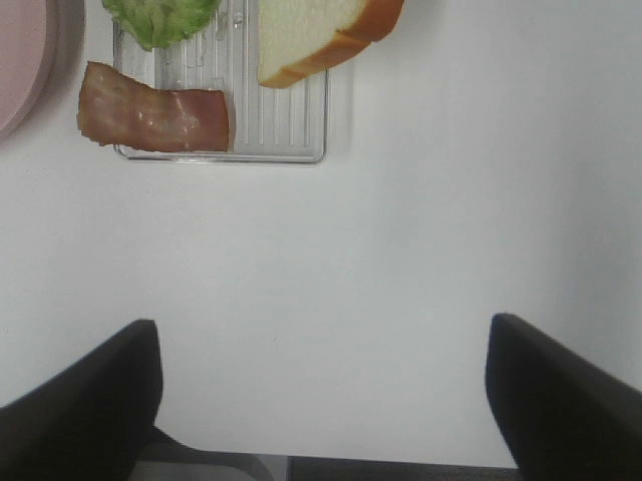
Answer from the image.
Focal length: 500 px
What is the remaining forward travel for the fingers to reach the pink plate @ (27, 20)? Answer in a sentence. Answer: The pink plate lies ahead of the gripper tips, along the gripper axis, by 27.8 centimeters.
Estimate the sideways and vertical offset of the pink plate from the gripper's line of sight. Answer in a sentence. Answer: Getting the TCP in line with the pink plate takes 19.7 centimeters to the left and 7.8 centimeters up.
